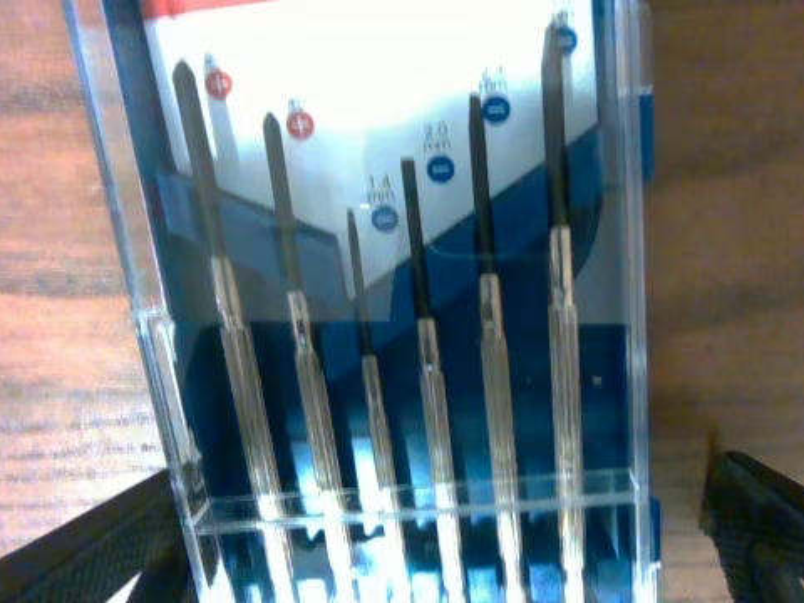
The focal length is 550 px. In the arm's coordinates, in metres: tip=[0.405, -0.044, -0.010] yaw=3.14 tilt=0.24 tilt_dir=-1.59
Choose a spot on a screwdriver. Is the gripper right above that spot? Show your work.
Screwdriver: pixel (238, 345)
Going straight down, the gripper lands at: (461, 498)
Error right in the picture ≈ -0.032 m
Error up in the picture ≈ 0.030 m
Picture right, in the arm's axes = (cos(yaw), sin(yaw)) = (cos(3.14), sin(3.14)) = (-1.000, 0.002)
Picture up, in the arm's axes = (-sin(yaw), cos(yaw)) = (-0.002, -1.000)
Move = error right × picture right + error up × picture up = -0.032 × (-1.000, 0.002) + 0.030 × (-0.002, -1.000) = (0.032, -0.030) m
Goal = tip + move = (0.405, -0.044) + (0.032, -0.030) = (0.437, -0.074) m
Length of the move = √(0.032² + (-0.030)²) = 0.044 m
Lined up (within 0.02 m)? 0.044 ≥ 0.02, so no
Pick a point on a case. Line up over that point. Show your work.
Case: pixel (376, 158)
Going straight down, the gripper lands at: (461, 498)
Error right in the picture ≈ -0.012 m
Error up in the picture ≈ 0.057 m
Picture right, in the arm's axes = (cos(yaw), sin(yaw)) = (cos(3.14), sin(3.14)) = (-1.000, 0.002)
Picture up, in the arm's axes = (-sin(yaw), cos(yaw)) = (-0.002, -1.000)
Move = error right × picture right + error up × picture up = -0.012 × (-1.000, 0.002) + 0.057 × (-0.002, -1.000) = (0.012, -0.057) m
Goal = tip + move = (0.405, -0.044) + (0.012, -0.057) = (0.417, -0.101) m
Length of the move = √(0.012² + (-0.057)²) = 0.058 m
Already lined up (within 0.02 m)? 0.058 ≥ 0.02, so no
